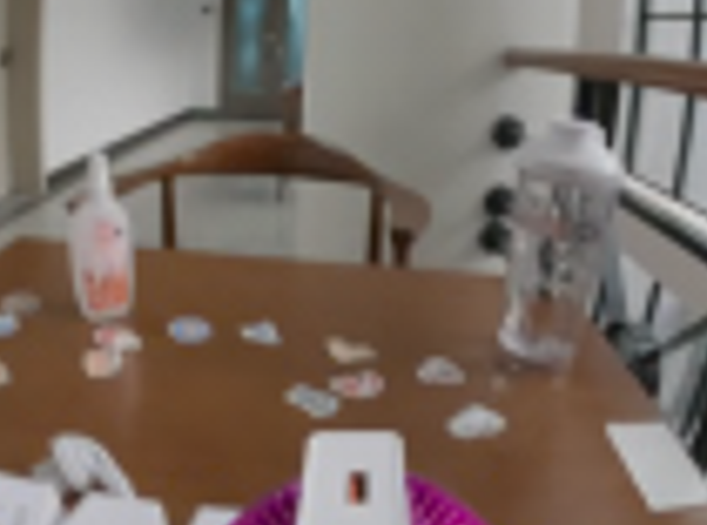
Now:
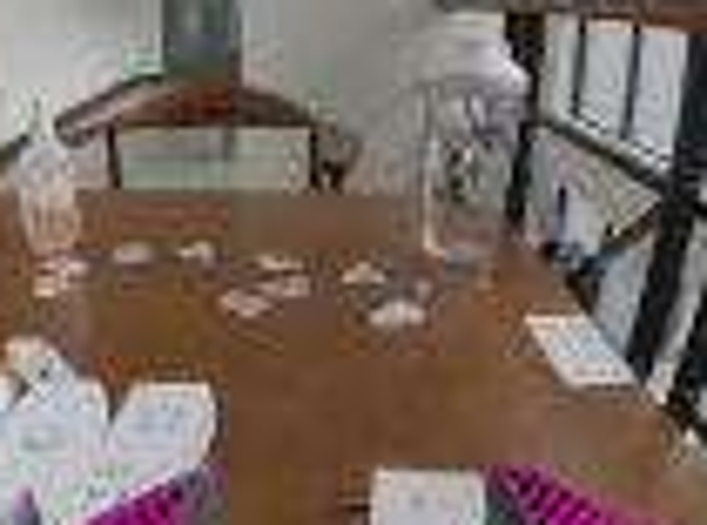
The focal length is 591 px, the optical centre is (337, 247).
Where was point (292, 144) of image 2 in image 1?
[352, 201]
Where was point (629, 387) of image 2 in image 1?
out of view
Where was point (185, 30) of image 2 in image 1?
[242, 66]
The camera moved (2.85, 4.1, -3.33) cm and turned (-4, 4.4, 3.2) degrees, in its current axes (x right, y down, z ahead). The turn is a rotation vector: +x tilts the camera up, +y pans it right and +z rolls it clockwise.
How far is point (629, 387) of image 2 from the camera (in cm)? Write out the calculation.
In image 1: out of view, so can't triangulate
Depth ≈ 36.7 cm
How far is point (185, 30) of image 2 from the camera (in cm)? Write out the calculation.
In image 1: (242, 66)
Lens distortion: too large to triangulate
Depth ≈ 696.2 cm
